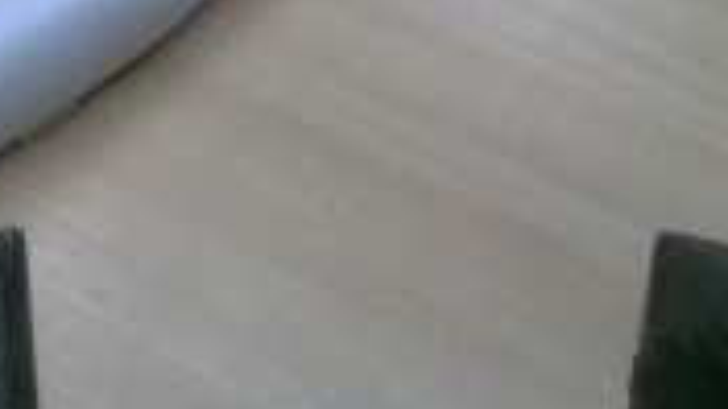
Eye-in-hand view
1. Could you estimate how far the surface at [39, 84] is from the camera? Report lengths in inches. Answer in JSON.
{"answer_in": 5.8}
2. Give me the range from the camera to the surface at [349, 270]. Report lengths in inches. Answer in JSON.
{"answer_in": 6.1}
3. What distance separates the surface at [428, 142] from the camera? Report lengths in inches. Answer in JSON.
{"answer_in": 6.8}
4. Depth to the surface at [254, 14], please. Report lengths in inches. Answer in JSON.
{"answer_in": 7.2}
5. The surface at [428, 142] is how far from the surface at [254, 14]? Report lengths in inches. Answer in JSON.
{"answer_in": 1.8}
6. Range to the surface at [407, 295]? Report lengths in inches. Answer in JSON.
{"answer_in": 6.0}
